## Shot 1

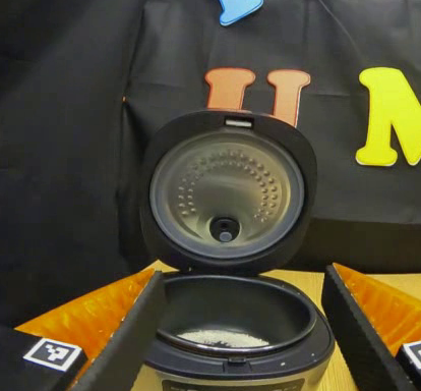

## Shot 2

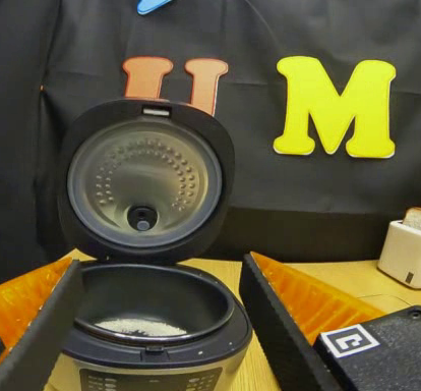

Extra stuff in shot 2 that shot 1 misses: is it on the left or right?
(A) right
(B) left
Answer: (A) right
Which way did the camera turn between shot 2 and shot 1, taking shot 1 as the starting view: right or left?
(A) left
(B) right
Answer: (B) right
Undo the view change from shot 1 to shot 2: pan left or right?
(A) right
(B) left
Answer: (B) left
